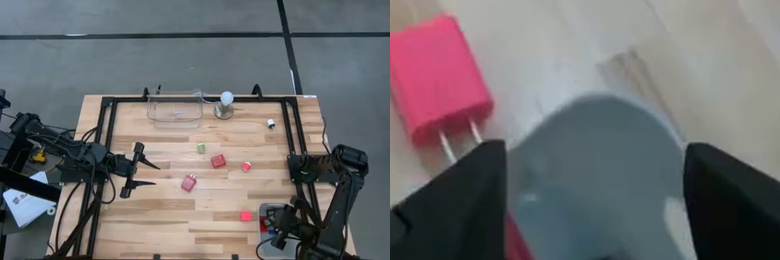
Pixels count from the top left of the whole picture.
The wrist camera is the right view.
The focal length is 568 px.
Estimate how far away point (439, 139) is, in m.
0.228
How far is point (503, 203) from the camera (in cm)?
9.6
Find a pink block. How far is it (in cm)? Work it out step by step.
Location: (437, 78)
Edges: (412, 27), (457, 132)
Span in pixels = sqrt((457 - 412)^2 + (132 - 27)^2) = 114 px
Physical span: about 4.4 cm
Depth = focal length * physical span / span in pixels = 568 * 4.4 / 114 = 21.9 cm
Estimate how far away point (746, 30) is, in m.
0.283
